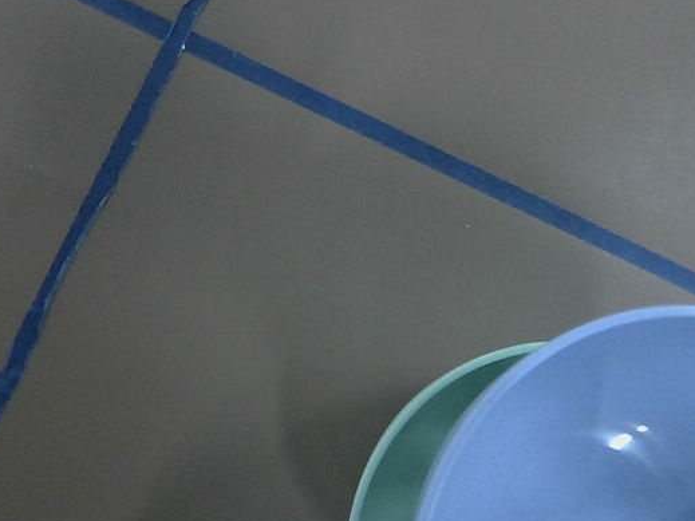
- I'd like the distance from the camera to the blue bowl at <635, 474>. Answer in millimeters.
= 203
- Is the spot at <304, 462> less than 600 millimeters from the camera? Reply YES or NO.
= YES
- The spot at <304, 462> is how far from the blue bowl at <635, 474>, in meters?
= 0.132
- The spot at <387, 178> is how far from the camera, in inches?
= 10.9
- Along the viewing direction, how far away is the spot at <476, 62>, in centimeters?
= 28.4
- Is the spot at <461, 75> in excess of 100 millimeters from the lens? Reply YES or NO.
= YES
